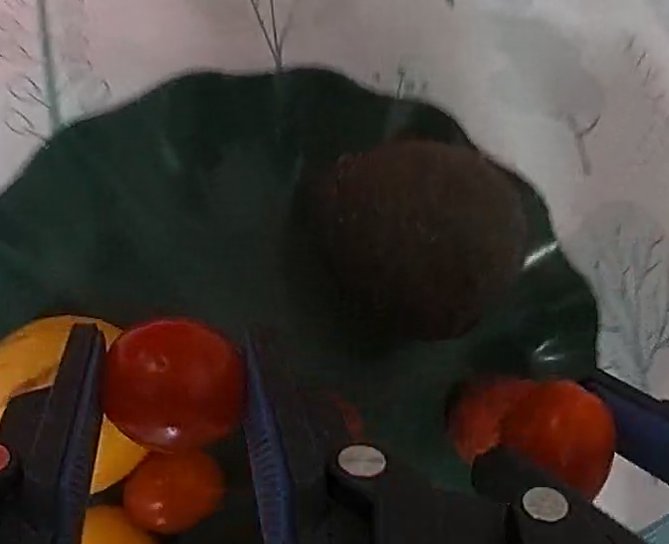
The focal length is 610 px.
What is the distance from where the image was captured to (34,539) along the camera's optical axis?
67 millimetres

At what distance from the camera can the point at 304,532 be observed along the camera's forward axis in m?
0.08

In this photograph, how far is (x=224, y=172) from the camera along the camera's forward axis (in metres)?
0.21

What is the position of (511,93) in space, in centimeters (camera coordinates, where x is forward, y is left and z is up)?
(26.6, -8.4, 7.7)

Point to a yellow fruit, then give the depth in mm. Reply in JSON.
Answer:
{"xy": [23, 373], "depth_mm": 140}

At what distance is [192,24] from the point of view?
23.0 centimetres

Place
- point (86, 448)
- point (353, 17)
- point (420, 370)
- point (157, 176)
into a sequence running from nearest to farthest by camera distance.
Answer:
1. point (86, 448)
2. point (157, 176)
3. point (420, 370)
4. point (353, 17)

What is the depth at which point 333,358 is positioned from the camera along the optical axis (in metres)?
0.21

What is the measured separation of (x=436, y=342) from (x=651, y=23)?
244 mm

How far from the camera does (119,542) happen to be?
0.16 meters

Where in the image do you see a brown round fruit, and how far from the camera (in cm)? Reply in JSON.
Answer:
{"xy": [416, 243], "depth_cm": 17.8}

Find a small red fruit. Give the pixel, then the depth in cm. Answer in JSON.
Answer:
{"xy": [172, 492], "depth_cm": 16.7}

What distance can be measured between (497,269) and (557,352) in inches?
2.36

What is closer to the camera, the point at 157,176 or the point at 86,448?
the point at 86,448

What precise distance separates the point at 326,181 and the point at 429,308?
2.03 inches

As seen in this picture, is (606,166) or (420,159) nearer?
(420,159)

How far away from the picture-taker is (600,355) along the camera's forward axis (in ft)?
0.83

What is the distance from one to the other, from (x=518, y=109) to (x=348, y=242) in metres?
0.13

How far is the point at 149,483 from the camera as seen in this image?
165mm

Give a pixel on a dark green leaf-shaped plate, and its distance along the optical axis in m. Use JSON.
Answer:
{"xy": [167, 193], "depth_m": 0.201}

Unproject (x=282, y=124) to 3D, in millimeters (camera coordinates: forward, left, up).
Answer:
(211, 18, 52)
